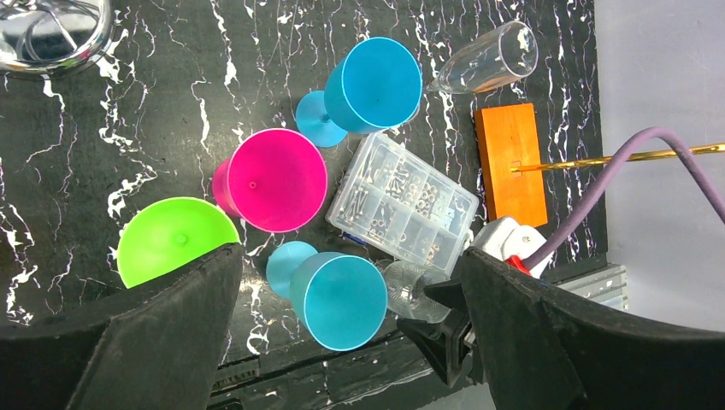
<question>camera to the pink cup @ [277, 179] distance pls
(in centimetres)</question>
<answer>37.5</answer>
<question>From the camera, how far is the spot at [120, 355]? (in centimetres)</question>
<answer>7.3</answer>
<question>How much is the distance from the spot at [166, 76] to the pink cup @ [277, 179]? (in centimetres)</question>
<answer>17.9</answer>
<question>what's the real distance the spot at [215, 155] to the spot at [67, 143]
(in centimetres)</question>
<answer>14.2</answer>
